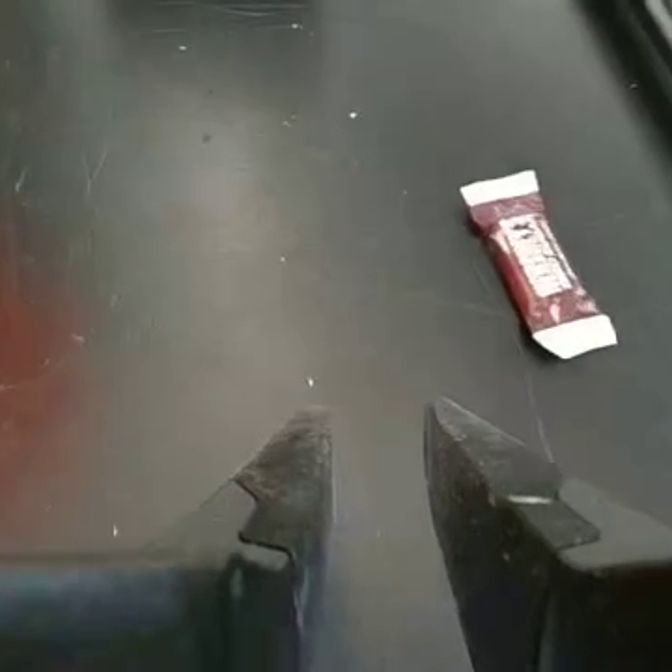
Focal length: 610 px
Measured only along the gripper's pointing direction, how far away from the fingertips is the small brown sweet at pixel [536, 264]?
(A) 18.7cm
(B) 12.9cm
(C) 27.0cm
B
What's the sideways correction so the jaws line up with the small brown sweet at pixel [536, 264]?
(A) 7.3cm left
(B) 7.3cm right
B
